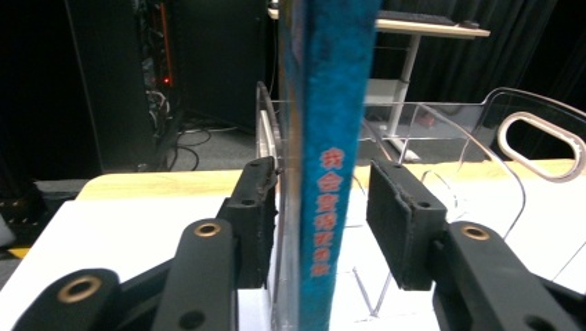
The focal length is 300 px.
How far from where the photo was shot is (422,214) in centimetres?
7.4

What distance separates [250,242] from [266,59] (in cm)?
150.8

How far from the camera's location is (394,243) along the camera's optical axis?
8.4cm

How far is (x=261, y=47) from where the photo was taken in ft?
4.809

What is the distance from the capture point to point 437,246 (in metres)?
0.074

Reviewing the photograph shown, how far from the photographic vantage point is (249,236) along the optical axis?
75 millimetres

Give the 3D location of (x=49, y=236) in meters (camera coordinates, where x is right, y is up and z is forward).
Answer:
(-0.214, -0.062, 0.261)

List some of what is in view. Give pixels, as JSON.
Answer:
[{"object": "thin blue picture book", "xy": [332, 138]}]

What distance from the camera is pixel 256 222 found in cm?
7.5

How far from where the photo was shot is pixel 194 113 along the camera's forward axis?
167.7cm

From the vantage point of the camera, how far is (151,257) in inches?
11.21

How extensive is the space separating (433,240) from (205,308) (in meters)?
0.057

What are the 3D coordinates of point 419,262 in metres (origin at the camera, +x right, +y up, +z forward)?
(0.033, -0.025, 0.078)
